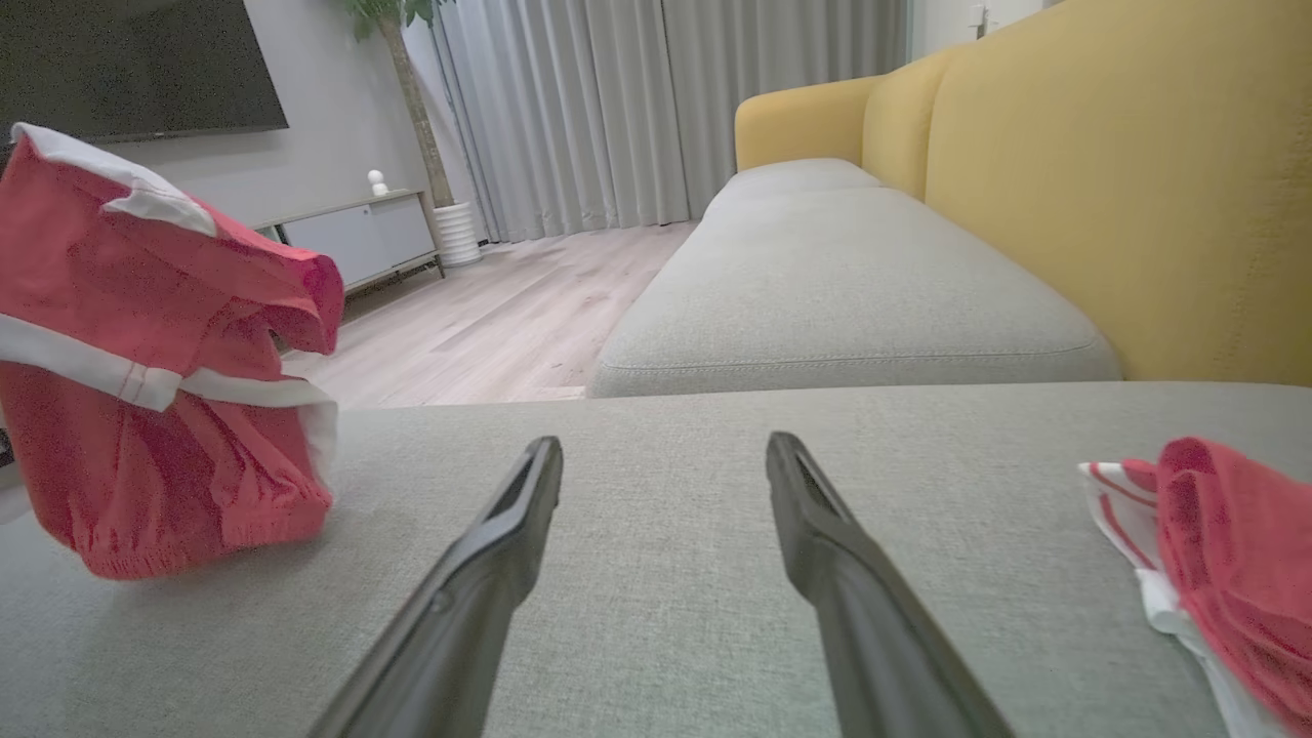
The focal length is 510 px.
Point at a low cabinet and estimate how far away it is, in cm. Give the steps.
Position in the image: (359, 236)
Endpoints: (340, 206), (359, 287)
Size in the image = sqrt((359 - 340)**2 + (287 - 206)**2) = 83 px
Real size ~ 36.5 cm
Depth = focal length * real size / size in the image = 510 * 36.5 / 83 = 224.3 cm
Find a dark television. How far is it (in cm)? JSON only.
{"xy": [134, 62], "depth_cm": 168.9}
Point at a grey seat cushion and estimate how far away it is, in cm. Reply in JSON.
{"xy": [841, 298], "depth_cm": 57.5}
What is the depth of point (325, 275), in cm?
25.7
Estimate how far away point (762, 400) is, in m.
0.378
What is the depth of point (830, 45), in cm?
291.0
